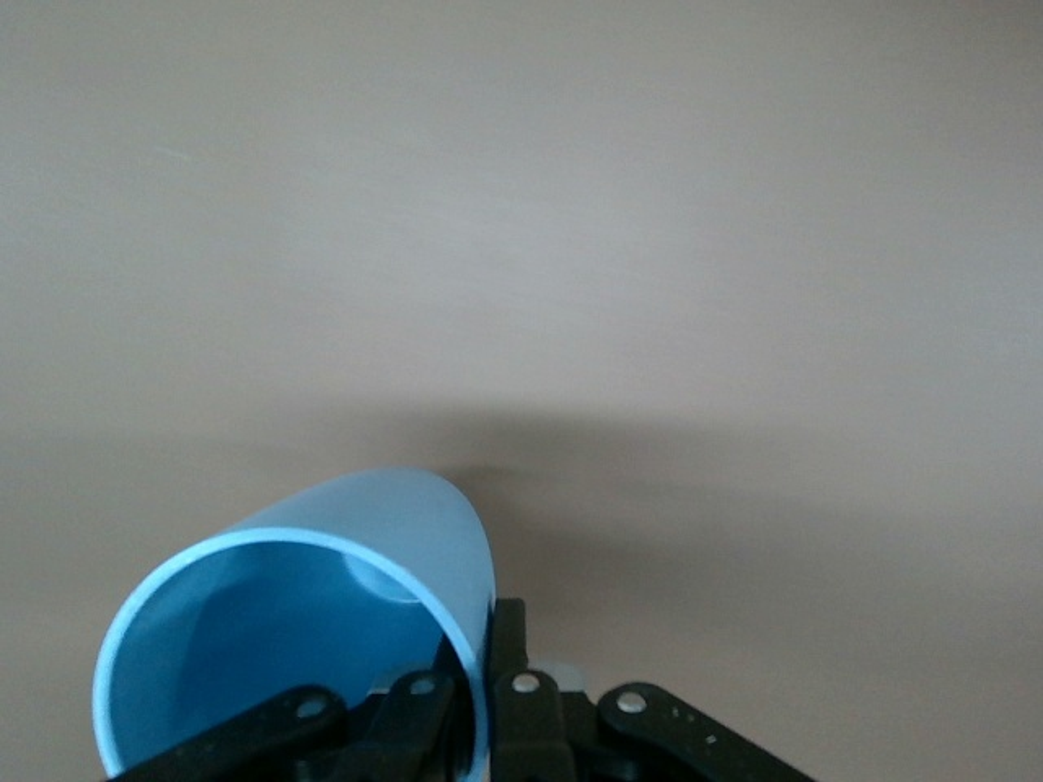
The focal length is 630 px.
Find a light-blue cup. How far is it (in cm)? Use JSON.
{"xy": [338, 587], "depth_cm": 20.1}
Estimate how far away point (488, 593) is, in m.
0.162
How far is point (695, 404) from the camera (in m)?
0.288
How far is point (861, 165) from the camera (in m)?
0.275
